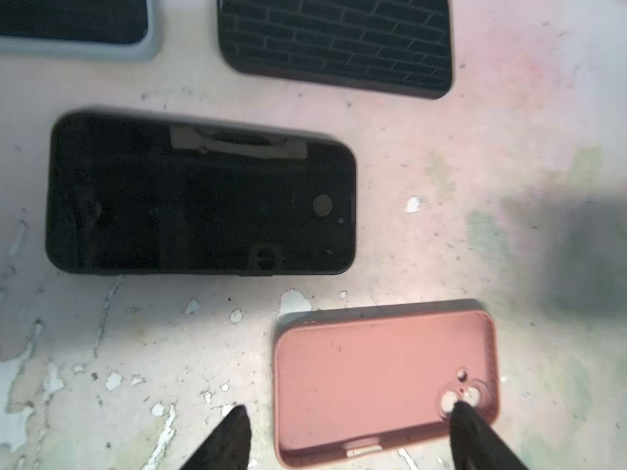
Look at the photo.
**Question:** Give the true size of the phone case at (373,379) along its longest axis.
**Answer:** 15.5 cm

**Question:** How far back from the lens is the phone case at (373,379)?
**Answer:** 19.1 cm

